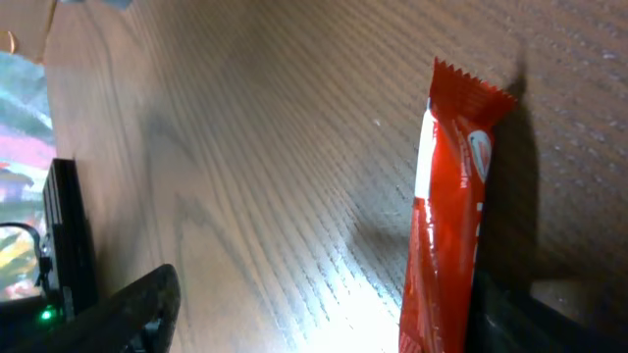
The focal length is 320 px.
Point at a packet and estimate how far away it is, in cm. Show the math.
Pixel: (467, 104)
Edge pixels: (413, 204), (480, 217)
Apparent span = √((480 - 413)² + (217 - 204)²) = 68 px
Physical span ≈ 1.6 cm
Depth = focal length × physical span / apparent span = 320 × 1.6 / 68 = 7.5 cm
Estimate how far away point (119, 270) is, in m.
0.275
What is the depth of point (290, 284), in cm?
14.2
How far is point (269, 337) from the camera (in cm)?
14.8
